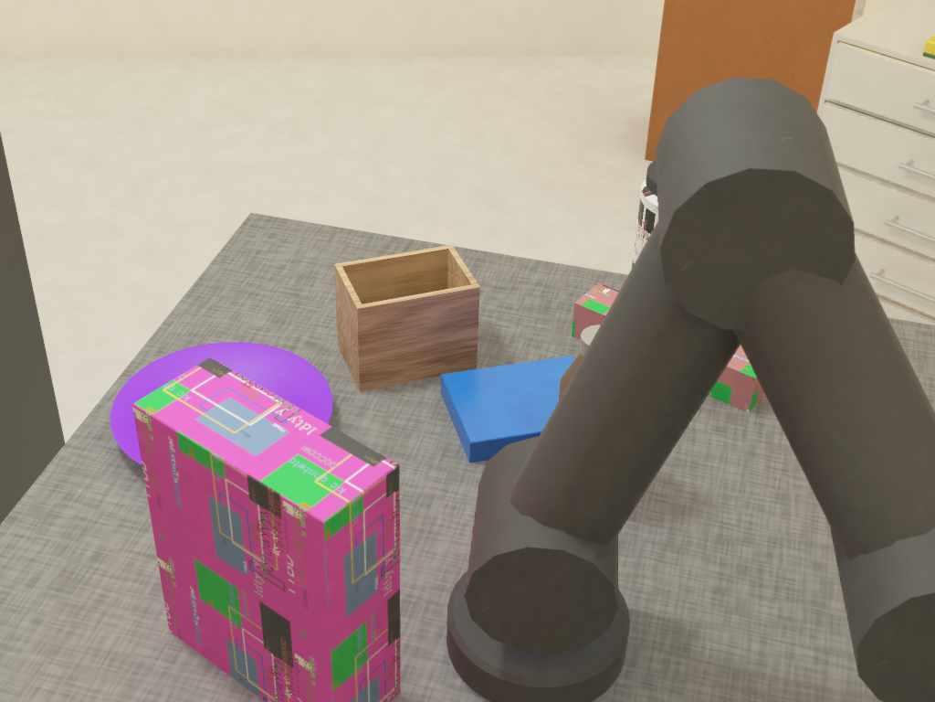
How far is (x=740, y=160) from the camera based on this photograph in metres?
0.62

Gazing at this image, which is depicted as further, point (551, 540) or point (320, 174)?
point (320, 174)

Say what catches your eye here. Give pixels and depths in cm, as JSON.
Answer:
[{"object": "box", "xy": [502, 403], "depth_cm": 108.1}]

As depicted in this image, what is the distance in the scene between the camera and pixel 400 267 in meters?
1.15

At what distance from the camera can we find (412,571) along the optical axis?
3.125ft

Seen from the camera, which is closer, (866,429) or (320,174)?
(866,429)

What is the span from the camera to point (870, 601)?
0.63m

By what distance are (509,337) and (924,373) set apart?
1.251 feet

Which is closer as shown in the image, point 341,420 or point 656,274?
point 656,274

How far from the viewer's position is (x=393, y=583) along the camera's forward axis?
79.2cm

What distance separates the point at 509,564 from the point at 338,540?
120 mm

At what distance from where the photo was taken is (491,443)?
1.04 m

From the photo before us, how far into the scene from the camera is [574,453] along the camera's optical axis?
2.480 feet

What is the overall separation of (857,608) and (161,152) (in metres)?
2.73

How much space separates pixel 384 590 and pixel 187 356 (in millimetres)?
421

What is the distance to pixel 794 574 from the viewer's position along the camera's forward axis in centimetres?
96.1

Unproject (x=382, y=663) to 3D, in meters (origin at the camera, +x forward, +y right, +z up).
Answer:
(0.822, -0.055, -0.201)

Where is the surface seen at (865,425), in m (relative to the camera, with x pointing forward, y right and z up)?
(0.638, 0.199, -0.037)
